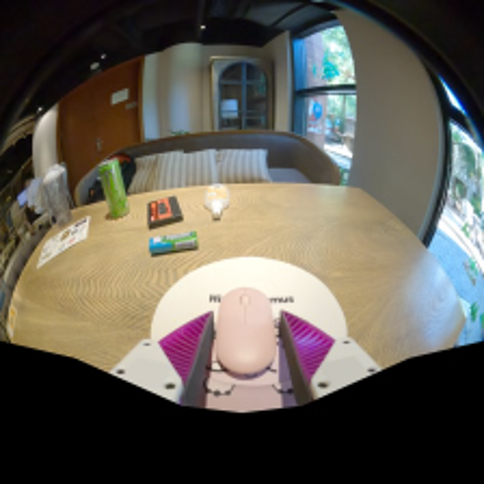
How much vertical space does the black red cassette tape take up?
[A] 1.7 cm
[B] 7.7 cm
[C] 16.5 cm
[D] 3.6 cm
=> [A]
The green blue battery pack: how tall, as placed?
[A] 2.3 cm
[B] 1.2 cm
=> [A]
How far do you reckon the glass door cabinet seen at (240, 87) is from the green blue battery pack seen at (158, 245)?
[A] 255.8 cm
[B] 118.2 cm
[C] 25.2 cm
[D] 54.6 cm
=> [A]
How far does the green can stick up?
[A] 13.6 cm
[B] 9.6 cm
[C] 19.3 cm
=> [A]
